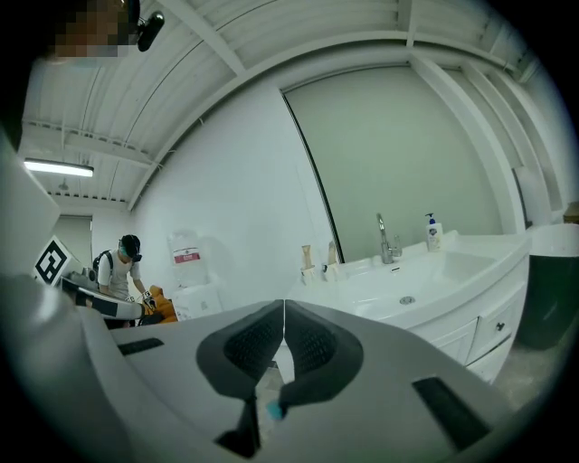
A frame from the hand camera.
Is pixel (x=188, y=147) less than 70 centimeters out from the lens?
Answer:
nope
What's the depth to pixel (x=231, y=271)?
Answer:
about 100.6 centimeters
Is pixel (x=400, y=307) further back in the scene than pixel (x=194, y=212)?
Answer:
nope
